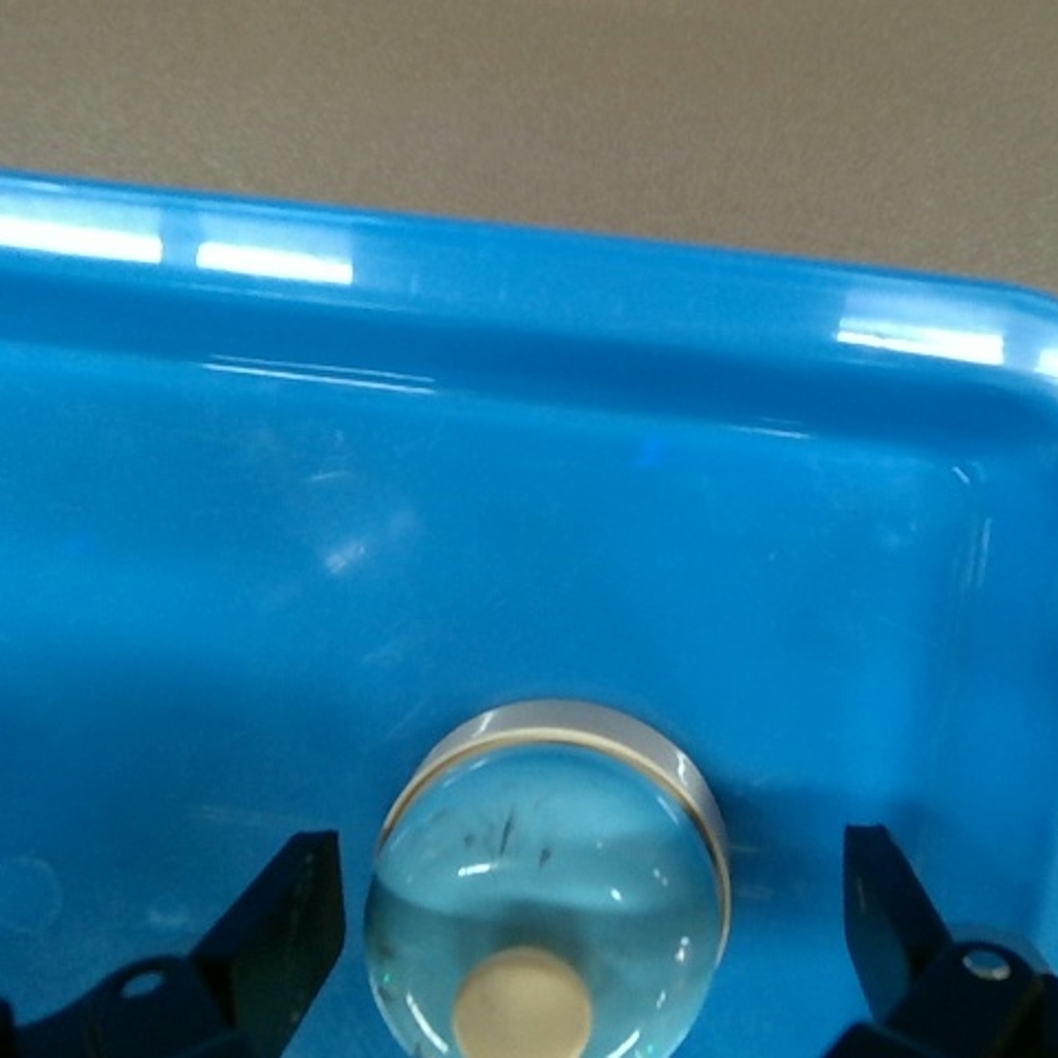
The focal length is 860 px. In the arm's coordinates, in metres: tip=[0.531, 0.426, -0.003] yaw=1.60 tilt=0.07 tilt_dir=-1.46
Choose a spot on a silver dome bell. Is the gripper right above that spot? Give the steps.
Silver dome bell: pixel (549, 884)
Where the gripper would land: (592, 842)
Offset right in the image ≈ -0.001 m
Offset up in the image ≈ 0.012 m (measured parallel to the ground, though from here the point appears below the landing spot)
Image right, in the arm's axes = (cos(yaw), sin(yaw)) = (cos(1.60), sin(1.60)) = (-0.029, 1.000)
Image up, in the arm's axes = (-sin(yaw), cos(yaw)) = (-1.000, -0.029)
Move = offset right × image right + offset up × image up = -0.001 × (-0.029, 1.000) + 0.012 × (-1.000, -0.029) = (-0.012, -0.001) m
New position = tip + move = (0.531, 0.426) + (-0.012, -0.001) = (0.519, 0.425) m
Length of the move = √((-0.012)² + (-0.001)²) = 0.012 m
Lined up (within 0.02 m)? 0.012 < 0.02, so yes
